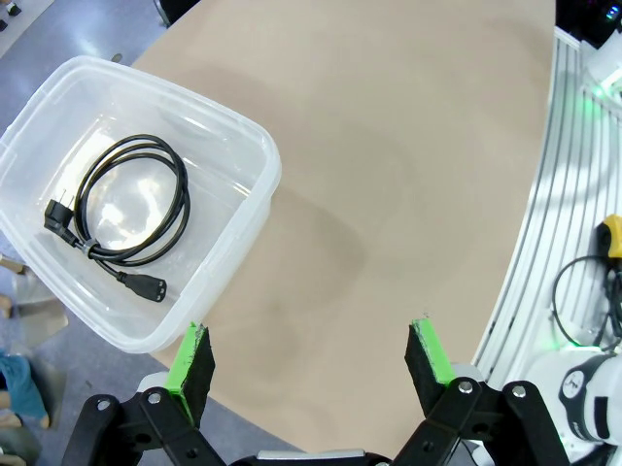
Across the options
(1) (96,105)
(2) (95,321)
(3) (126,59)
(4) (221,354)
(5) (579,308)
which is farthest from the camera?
(3) (126,59)

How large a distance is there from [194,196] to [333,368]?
9.23 inches

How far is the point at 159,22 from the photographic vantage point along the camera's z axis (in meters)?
1.689

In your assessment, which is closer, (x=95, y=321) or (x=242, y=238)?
(x=95, y=321)

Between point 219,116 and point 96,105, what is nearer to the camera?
point 219,116

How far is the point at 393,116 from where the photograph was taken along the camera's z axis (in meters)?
0.414

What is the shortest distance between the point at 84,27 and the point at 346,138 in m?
2.482

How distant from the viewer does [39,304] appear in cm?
124.0

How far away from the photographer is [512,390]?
0.087 meters

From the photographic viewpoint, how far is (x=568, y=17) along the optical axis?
50.63 inches

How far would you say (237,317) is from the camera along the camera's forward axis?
1.132 ft

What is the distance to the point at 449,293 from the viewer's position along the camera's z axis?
349 mm

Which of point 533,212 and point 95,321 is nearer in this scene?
point 95,321

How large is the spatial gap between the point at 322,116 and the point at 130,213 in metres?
0.255

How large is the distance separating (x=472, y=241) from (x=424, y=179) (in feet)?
0.296

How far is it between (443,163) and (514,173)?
100 mm

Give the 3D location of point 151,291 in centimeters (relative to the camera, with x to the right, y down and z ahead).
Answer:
(-15.4, 5.0, 31.3)

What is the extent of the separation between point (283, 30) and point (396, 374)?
485 millimetres

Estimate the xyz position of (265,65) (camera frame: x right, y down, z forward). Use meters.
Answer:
(-0.062, -0.240, 0.442)

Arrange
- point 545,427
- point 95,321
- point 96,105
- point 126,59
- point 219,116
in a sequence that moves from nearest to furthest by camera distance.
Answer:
point 545,427
point 95,321
point 219,116
point 96,105
point 126,59

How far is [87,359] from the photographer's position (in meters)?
1.174

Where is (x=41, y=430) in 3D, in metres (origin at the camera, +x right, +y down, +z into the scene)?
(-1.205, 0.854, 1.064)

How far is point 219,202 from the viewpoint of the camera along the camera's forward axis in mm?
372
